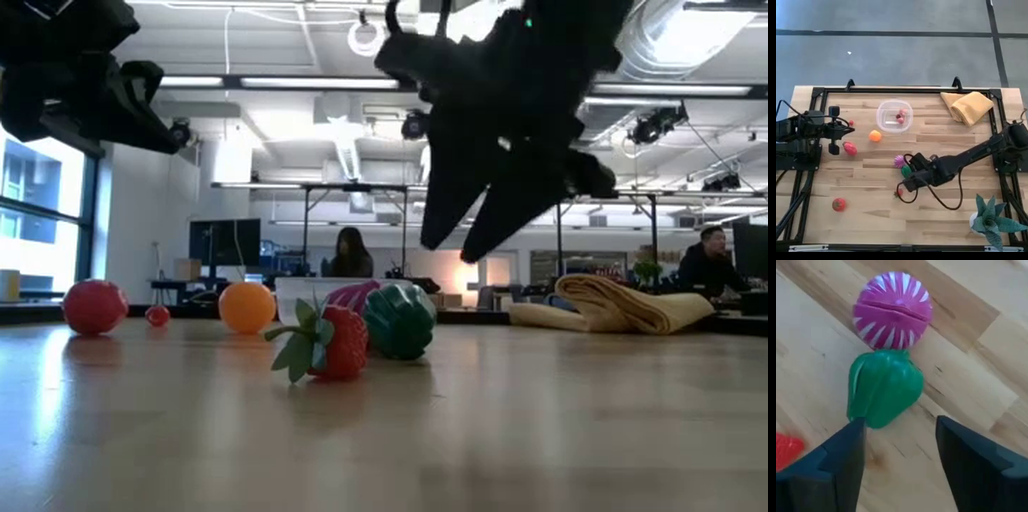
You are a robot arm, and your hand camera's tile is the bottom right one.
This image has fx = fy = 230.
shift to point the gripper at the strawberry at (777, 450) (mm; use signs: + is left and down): (87, 44)
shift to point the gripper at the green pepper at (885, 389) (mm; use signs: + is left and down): (10, -5)
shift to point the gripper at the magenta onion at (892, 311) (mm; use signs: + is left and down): (5, -50)
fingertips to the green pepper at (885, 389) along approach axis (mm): 36
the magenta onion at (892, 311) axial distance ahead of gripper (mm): 55
